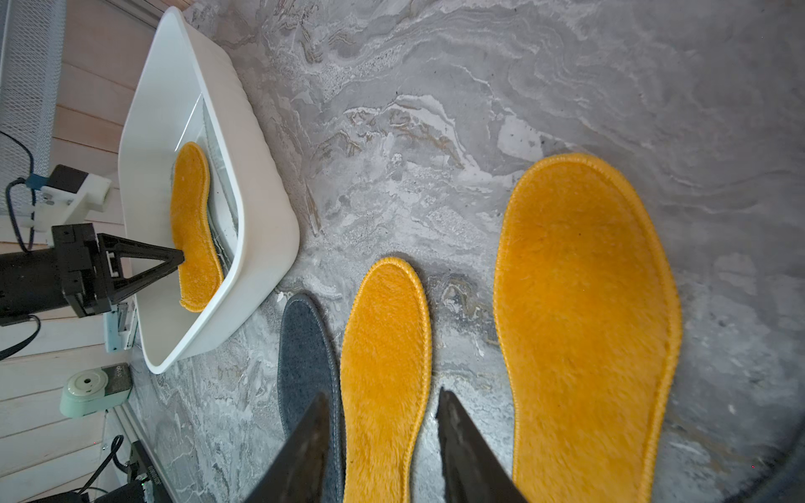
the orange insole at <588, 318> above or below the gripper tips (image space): above
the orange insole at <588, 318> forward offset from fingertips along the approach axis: 53 mm
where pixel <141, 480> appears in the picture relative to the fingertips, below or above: below
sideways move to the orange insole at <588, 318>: 103 mm right
